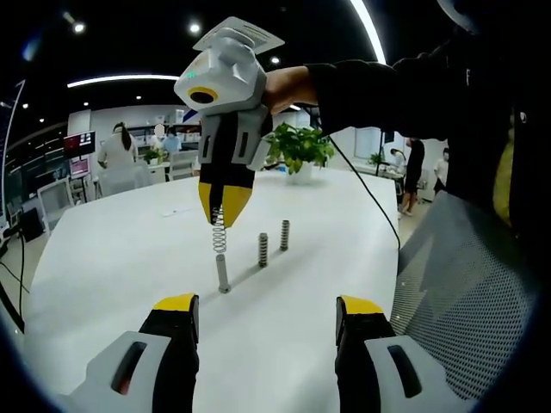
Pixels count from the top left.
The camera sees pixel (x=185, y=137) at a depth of 443 cm.
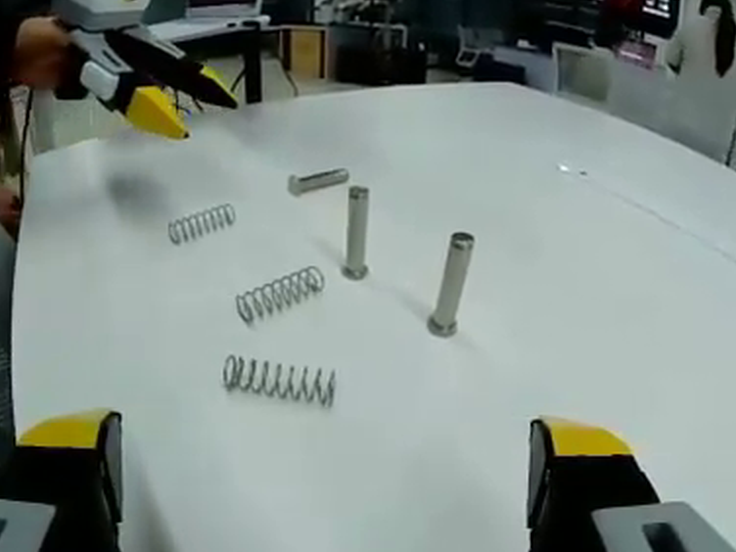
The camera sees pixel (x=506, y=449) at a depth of 17 cm.
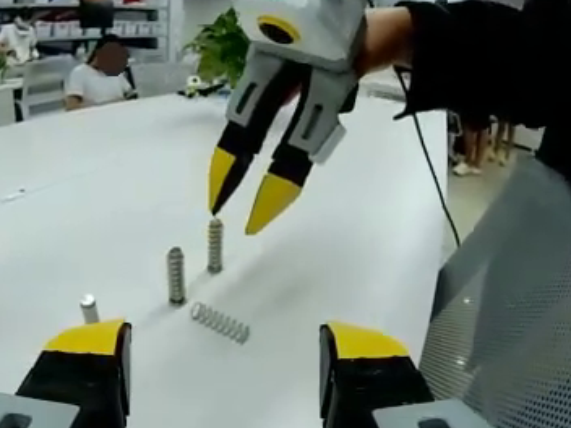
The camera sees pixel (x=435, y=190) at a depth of 61 cm.
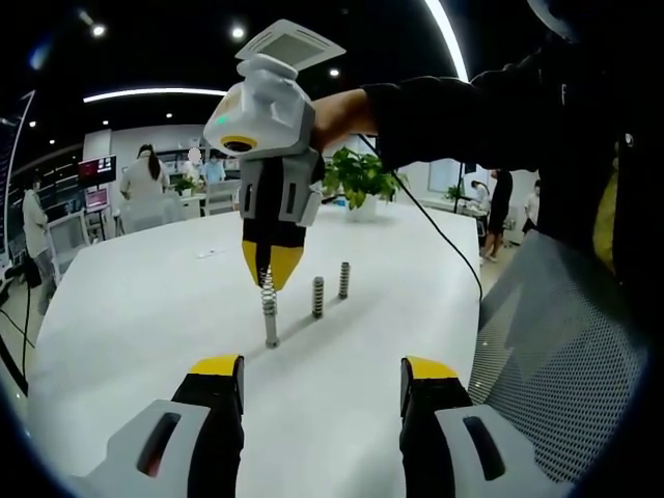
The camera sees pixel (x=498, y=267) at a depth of 261 cm.
